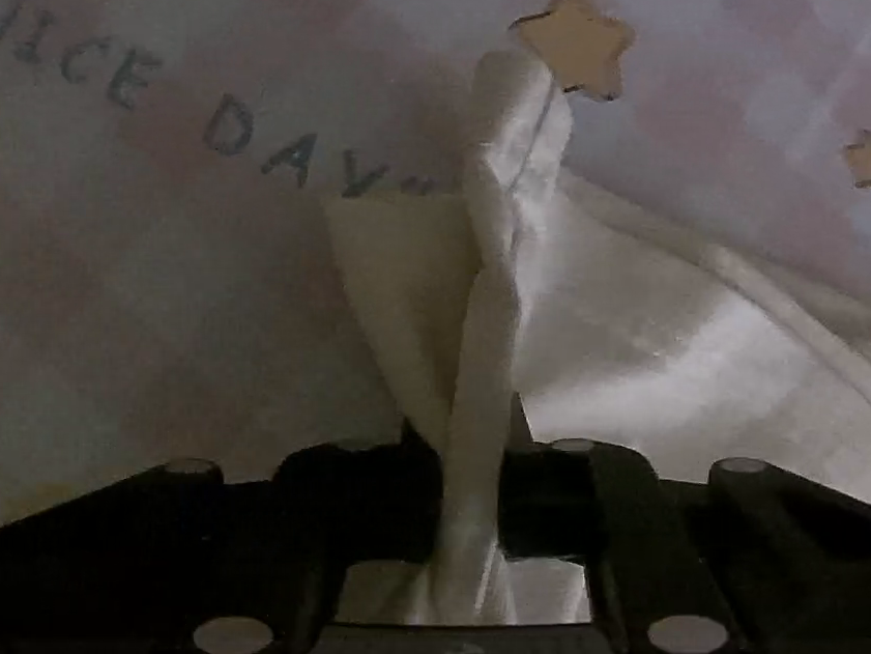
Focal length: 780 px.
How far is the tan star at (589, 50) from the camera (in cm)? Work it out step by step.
True size: about 3.1 cm
Edges: (547, 6), (622, 85)
Size in pixels = sqrt((622 - 547)^2 + (85 - 6)^2) = 109 px
Distance = focal length * true size / size in pixels = 780 * 3.1 / 109 = 22.2 cm
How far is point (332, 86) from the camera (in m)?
0.202
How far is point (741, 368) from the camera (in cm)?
18.1
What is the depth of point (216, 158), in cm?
19.4
